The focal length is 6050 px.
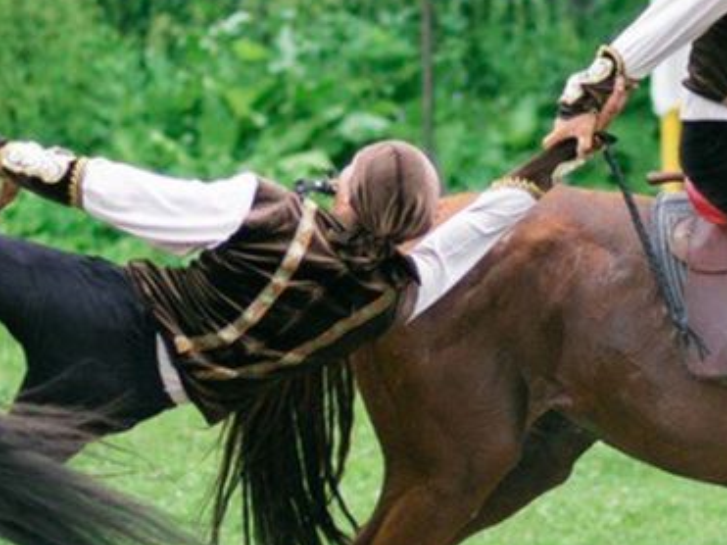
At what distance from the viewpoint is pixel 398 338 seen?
1437 cm

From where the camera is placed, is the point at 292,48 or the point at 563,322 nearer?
the point at 563,322

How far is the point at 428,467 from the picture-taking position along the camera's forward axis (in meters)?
14.4

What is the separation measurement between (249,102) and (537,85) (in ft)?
7.07

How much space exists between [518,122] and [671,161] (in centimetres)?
232

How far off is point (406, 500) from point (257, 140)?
18.1 m

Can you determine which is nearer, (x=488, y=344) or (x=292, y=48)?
(x=488, y=344)

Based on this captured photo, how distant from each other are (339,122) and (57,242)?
10.2ft

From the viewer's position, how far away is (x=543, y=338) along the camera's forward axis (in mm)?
14524

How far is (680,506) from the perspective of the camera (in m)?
22.8

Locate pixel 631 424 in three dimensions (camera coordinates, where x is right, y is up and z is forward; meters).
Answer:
(0.65, -0.37, 14.55)

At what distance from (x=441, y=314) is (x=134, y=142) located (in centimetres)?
1770

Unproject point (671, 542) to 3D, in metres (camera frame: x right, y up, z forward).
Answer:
(1.09, -0.96, 21.47)

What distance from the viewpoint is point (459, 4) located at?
1384 inches

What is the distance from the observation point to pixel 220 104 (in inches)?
1282

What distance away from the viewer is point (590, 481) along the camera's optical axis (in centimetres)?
2388

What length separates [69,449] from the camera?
12.2m

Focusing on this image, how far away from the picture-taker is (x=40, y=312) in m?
12.8

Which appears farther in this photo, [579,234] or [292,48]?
[292,48]

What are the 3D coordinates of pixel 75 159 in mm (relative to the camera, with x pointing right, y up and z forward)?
(-626, 245, 13140)

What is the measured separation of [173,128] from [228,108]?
340mm
